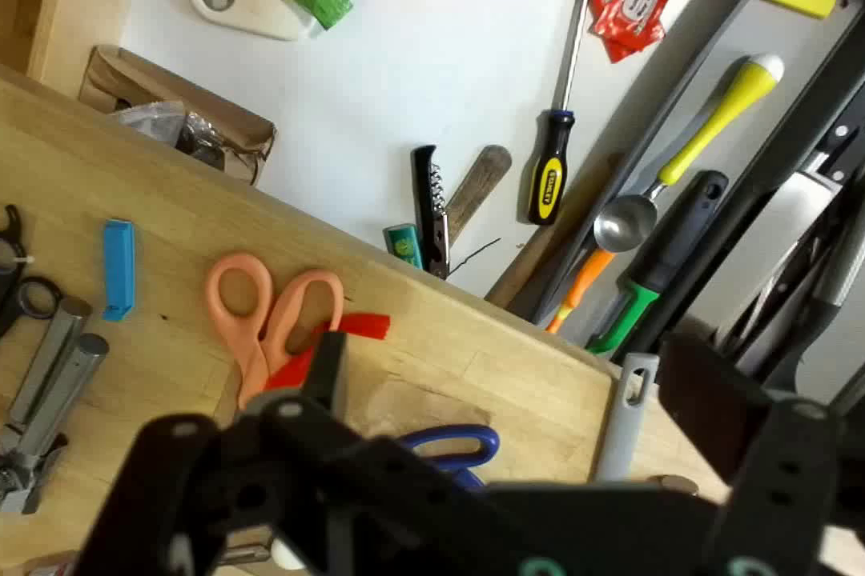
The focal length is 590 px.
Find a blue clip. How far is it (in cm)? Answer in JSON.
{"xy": [118, 233], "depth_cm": 34.3}
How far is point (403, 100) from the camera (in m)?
0.494
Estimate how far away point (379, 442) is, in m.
0.098
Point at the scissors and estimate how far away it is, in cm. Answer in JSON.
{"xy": [1, 254], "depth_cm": 36.4}
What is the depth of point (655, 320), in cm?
52.3
